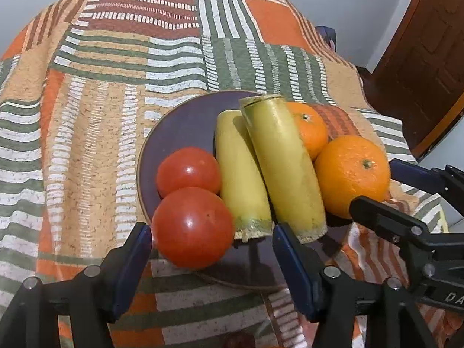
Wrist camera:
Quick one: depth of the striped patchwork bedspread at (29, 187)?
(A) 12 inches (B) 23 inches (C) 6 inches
C
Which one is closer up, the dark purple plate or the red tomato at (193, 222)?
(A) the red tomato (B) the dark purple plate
A
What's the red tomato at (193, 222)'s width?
2 inches.
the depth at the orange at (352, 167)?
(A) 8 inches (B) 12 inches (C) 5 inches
C
